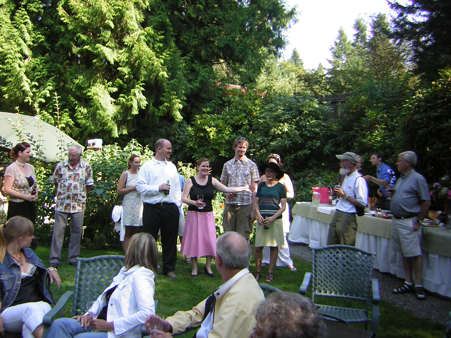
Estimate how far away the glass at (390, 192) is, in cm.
579.0
